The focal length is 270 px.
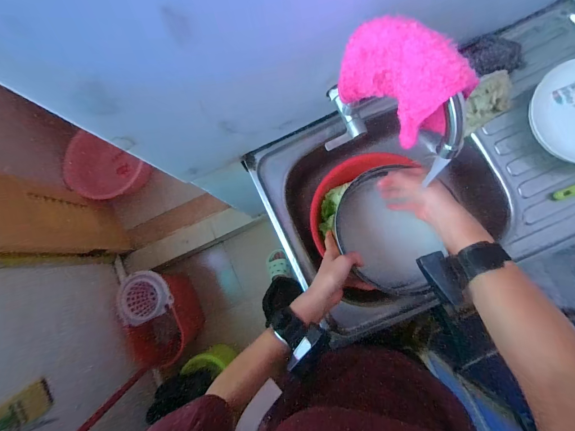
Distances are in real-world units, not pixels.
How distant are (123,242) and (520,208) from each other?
50.89 inches

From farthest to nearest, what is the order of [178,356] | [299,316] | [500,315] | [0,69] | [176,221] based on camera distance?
[176,221], [178,356], [299,316], [500,315], [0,69]

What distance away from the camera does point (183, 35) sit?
398 millimetres

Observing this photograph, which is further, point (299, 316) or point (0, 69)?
point (299, 316)

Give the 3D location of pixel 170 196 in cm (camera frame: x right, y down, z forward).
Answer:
(-52.4, -8.7, 118.8)

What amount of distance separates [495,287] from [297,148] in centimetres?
41.5

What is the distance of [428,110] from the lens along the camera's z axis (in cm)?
24.7

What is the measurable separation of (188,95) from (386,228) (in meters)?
0.44

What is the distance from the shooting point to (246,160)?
56.2cm

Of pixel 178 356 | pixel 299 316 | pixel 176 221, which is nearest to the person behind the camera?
pixel 299 316

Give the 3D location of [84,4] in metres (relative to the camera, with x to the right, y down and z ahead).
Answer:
(-0.231, -0.240, 0.302)

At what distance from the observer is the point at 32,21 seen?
263mm

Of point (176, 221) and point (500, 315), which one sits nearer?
point (500, 315)

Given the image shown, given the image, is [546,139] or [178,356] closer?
[546,139]

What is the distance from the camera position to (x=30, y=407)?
0.64 m

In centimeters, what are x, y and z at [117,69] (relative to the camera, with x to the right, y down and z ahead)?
(-22.3, -19.2, 34.9)

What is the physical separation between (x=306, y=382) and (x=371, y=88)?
1.606 feet

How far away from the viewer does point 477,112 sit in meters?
0.51

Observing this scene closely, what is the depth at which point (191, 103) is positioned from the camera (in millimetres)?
444

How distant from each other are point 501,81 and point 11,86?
698 mm

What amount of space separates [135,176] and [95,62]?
2.927ft

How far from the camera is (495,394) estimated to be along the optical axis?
1.365 ft

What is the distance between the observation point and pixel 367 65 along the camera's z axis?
29.2cm
